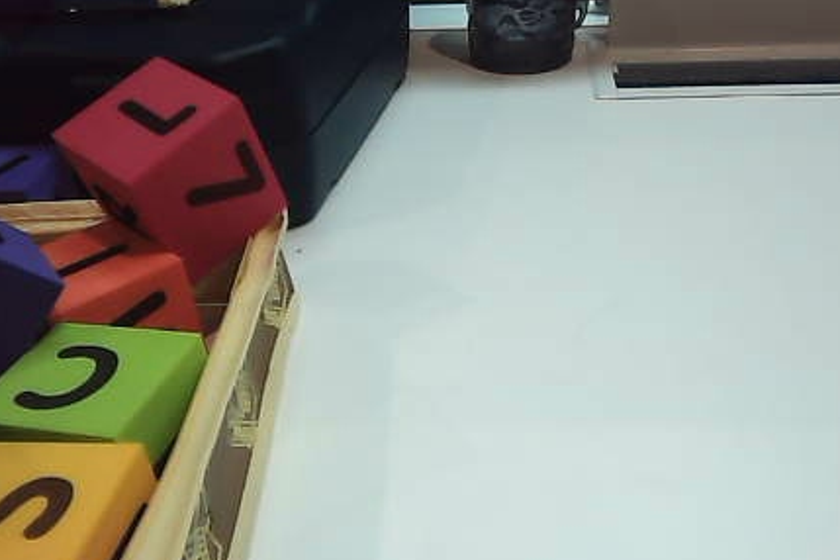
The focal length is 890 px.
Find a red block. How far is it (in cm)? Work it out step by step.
Position in the image: (167, 151)
Edge pixels: (114, 215), (245, 116)
Size in the image = sqrt((245 - 114)^2 + (215 - 116)^2) = 164 px
Actual size ≈ 6.0 cm
Depth = focal length * actual size / size in the image = 890 * 6.0 / 164 = 32.6 cm
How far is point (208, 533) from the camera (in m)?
0.251
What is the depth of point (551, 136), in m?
0.524
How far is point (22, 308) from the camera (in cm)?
26.4
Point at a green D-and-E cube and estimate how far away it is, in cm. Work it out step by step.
Position in the image: (93, 382)
Edge pixels: (2, 374), (189, 400)
Size in the image = sqrt((189 - 2)^2 + (400 - 374)^2) = 189 px
Actual size ≈ 5.5 cm
Depth = focal length * actual size / size in the image = 890 * 5.5 / 189 = 25.9 cm
